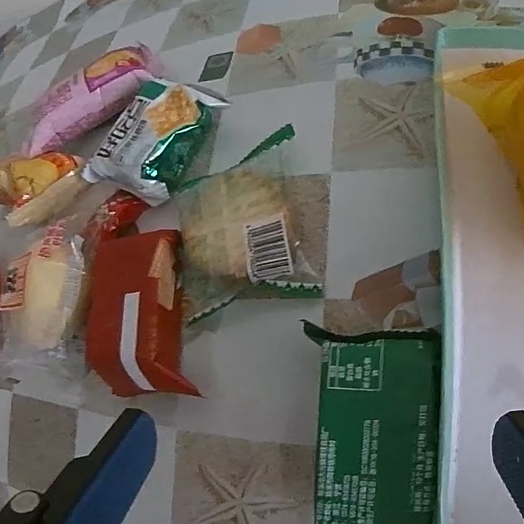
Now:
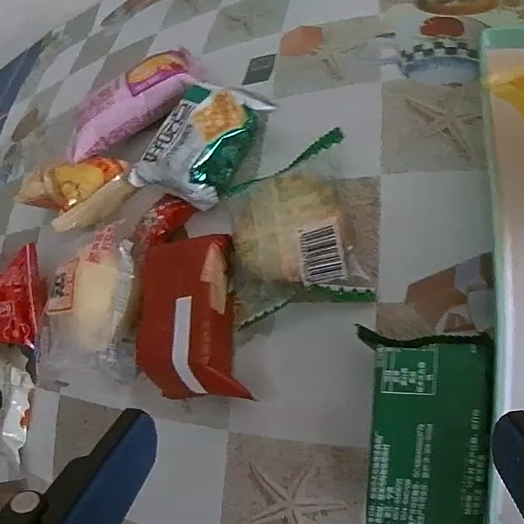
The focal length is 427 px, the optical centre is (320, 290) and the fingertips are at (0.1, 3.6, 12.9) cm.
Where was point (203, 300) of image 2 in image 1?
[151, 295]
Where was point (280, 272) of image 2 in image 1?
[227, 267]
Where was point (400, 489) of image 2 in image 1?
[348, 486]
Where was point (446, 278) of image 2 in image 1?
[393, 275]
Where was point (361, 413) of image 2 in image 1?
[307, 409]
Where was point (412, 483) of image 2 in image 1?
[359, 480]
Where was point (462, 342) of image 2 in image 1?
[409, 338]
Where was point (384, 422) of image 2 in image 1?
[330, 418]
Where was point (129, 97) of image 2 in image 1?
[86, 93]
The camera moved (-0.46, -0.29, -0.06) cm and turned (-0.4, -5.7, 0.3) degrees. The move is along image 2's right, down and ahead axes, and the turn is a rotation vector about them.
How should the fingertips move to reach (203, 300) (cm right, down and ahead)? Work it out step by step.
Match in image 1: (151, 295)
Lens distortion: small
Corrected for the turn = (151, 295) rotated by (0.4, 5.7, -0.3) degrees = (198, 293)
Shift in y = 293 - 300 = -7 px, too small to triangulate
Estimated depth ~ 18.0 cm
Right of the camera ~ -5.1 cm
Down from the camera ~ 0.4 cm
From the fingertips = (right, down, depth) - fingertips = (-5.1, 0.4, 18.0) - (0.1, 3.6, 12.9) = (-5.2, -3.2, 5.1) cm
Between the fingers? no
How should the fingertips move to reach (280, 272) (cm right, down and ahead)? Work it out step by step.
Match in image 1: (227, 267)
Lens distortion: small
Corrected for the turn = (227, 267) rotated by (0.4, 5.7, -0.3) degrees = (271, 265)
Shift in x = 271 - 280 = -9 px, too small to triangulate
Estimated depth ~ 17.7 cm
Right of the camera = (x - centre x) * depth / focal length = (280 - 320) * 17.7 / 427 = -1.7 cm
Down from the camera = (y - centre y) * depth / focal length = (272 - 290) * 17.7 / 427 = -0.7 cm
From the fingertips = (right, down, depth) - fingertips = (-1.7, -0.7, 17.7) - (0.1, 3.6, 12.9) = (-1.8, -4.3, 4.8) cm
Between the fingers? no
